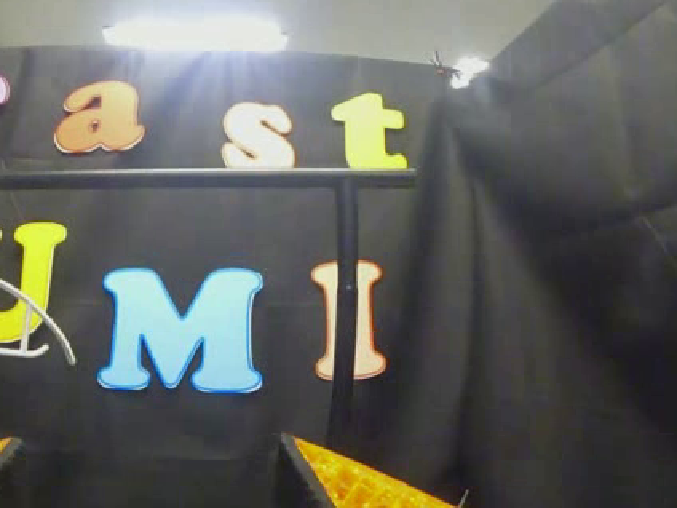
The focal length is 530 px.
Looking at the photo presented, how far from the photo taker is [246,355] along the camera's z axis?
1.03 meters

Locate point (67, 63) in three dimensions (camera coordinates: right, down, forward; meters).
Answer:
(-0.673, -0.576, 1.110)

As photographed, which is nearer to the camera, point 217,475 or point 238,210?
point 217,475

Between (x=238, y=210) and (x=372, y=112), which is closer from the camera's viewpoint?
(x=238, y=210)

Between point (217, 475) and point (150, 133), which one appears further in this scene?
point (150, 133)

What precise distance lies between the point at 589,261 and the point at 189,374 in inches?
32.42

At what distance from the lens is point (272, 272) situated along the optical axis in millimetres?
1105

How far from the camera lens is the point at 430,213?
1266mm

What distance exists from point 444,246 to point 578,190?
396 mm

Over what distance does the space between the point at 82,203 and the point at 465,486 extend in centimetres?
114.2

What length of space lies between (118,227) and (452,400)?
0.88m

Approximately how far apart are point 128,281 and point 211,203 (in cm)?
27.4

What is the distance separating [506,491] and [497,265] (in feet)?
1.80

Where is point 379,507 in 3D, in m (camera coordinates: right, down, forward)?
(0.015, 0.070, 0.115)

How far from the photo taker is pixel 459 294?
3.897 feet

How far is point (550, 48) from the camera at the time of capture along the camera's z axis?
0.99 m

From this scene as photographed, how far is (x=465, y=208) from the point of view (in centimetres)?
125.7

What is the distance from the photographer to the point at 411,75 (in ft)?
4.56

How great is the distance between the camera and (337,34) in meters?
3.26

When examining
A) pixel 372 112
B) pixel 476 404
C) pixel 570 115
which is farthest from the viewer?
pixel 372 112

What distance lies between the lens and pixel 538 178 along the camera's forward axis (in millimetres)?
1025

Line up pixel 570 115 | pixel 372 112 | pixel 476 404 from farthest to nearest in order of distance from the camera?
pixel 372 112, pixel 476 404, pixel 570 115

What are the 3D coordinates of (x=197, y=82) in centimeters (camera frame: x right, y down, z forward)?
(-33.8, -49.7, 119.8)
